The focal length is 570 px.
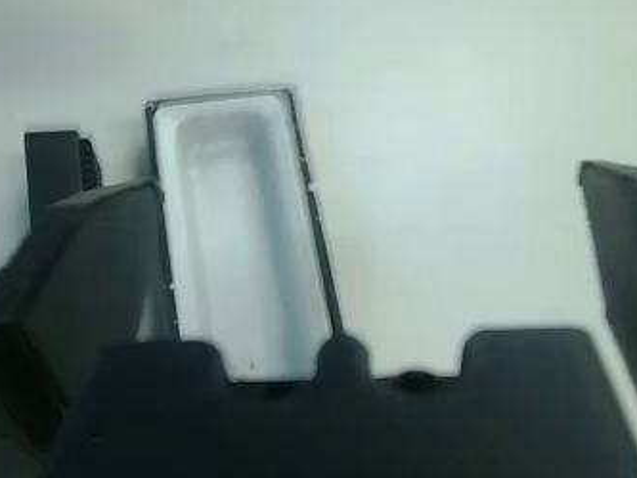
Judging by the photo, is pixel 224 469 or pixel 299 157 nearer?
pixel 224 469

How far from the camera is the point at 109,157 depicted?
20.2cm

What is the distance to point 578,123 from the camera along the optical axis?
23.5 cm

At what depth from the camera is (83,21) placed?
0.214 meters

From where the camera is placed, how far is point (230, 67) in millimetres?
218

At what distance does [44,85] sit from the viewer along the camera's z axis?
0.206m

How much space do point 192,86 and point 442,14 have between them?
113 mm

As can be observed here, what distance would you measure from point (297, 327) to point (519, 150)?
118mm

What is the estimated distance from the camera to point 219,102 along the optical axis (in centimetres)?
18.8

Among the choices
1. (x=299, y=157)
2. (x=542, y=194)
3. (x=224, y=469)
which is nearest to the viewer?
(x=224, y=469)

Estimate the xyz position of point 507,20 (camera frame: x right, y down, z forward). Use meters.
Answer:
(0.085, -0.098, 0.244)

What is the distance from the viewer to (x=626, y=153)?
234 millimetres

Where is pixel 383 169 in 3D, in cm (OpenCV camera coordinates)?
(2.5, -2.7, 21.6)

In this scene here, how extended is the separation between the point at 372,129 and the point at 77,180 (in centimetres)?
10.7

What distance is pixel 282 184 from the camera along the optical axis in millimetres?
184

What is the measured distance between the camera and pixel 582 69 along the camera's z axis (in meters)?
0.243

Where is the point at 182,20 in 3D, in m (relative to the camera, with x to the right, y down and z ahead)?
(-0.053, -0.085, 0.221)

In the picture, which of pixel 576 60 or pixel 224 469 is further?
pixel 576 60

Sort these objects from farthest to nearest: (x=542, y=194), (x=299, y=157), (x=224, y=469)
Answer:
(x=542, y=194) → (x=299, y=157) → (x=224, y=469)

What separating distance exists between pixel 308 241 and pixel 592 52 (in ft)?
0.551

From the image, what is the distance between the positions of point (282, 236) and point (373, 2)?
114 millimetres

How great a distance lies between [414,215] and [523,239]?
44 millimetres
